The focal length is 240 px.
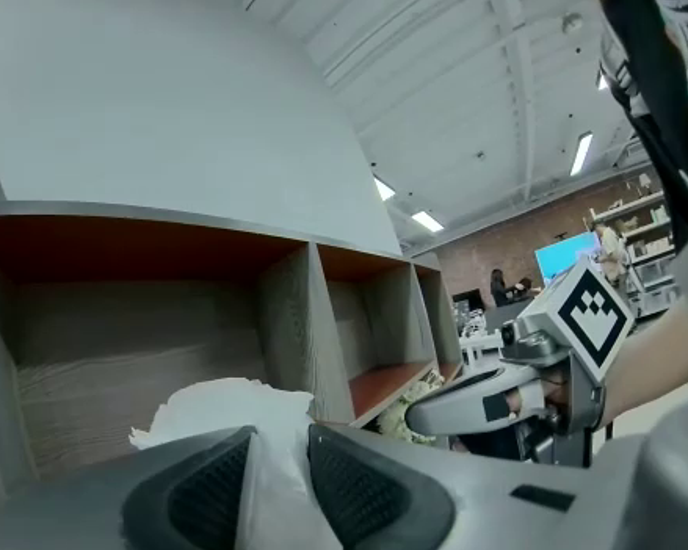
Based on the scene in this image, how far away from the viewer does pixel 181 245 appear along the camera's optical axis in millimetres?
176

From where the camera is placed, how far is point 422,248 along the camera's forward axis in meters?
4.783

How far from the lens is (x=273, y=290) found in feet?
0.972

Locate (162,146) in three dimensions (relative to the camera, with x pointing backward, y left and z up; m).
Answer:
(-0.286, 0.267, 0.218)

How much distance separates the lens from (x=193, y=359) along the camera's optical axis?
22.5 cm

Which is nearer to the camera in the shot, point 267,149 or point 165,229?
point 165,229

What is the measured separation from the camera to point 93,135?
198 millimetres

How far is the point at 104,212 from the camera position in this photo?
4.09 inches

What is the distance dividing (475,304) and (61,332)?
16.137 ft

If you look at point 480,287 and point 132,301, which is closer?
point 132,301

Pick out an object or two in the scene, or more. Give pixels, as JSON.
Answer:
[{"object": "tissue pack", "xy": [226, 409]}]

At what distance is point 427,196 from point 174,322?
3.738m

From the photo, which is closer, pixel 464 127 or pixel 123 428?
pixel 123 428

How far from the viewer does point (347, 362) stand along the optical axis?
44.2cm

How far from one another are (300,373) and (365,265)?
233 millimetres

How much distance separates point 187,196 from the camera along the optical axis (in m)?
0.295

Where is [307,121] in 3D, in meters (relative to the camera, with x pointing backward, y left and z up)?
(-0.718, 0.093, 0.502)

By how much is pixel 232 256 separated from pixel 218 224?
0.065m
